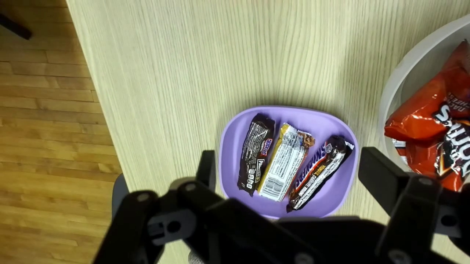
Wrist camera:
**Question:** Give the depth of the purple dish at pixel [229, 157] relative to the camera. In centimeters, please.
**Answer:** 40.4 cm

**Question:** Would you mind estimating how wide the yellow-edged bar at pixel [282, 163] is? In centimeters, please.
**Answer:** 4.0 cm

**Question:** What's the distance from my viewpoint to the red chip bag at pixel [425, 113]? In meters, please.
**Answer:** 0.252 m

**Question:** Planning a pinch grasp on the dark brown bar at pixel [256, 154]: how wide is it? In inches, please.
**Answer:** 1.4 in

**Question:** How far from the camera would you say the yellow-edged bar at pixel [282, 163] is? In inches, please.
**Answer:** 14.6 in

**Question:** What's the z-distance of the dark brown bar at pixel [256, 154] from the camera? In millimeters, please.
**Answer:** 373 mm

